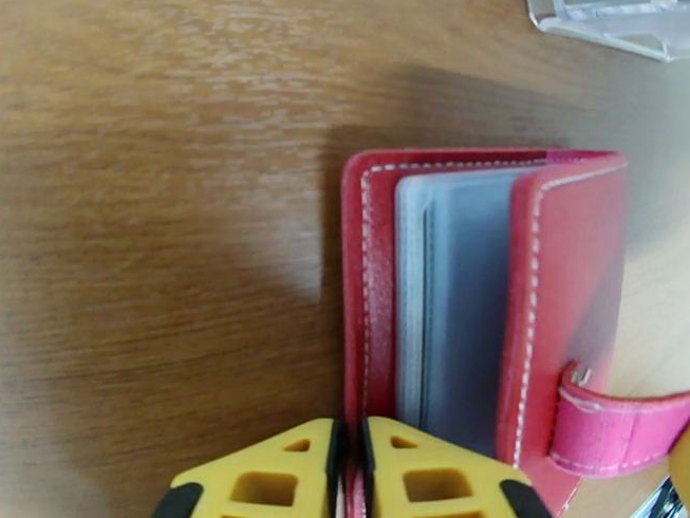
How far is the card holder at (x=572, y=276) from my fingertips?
approx. 54 millimeters
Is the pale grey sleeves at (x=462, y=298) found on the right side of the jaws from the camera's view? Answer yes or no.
yes
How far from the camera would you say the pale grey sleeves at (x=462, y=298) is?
approx. 78 millimeters
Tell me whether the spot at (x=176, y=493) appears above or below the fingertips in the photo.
below
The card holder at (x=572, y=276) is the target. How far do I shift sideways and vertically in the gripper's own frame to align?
right by 40 millimeters, then up by 36 millimeters
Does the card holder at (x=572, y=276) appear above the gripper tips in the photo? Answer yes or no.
yes
